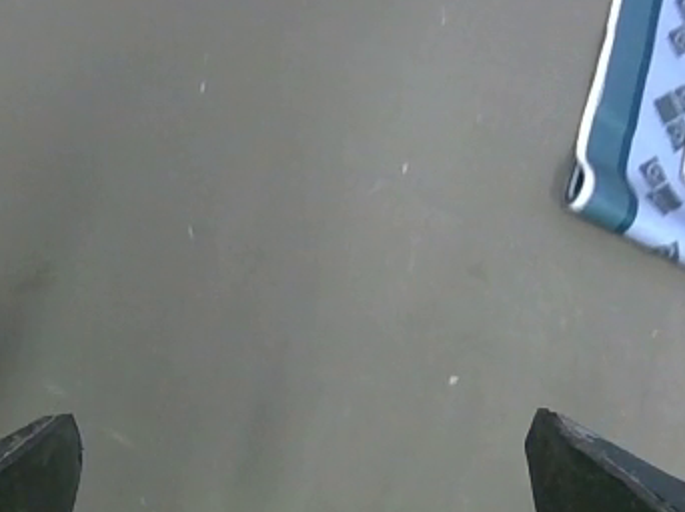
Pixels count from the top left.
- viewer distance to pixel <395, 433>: 36.7 cm.
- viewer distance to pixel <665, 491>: 10.2 cm.
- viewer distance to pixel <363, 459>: 35.9 cm.
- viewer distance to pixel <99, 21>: 35.8 cm.
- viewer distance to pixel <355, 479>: 35.6 cm.
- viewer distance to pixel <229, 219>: 36.0 cm.
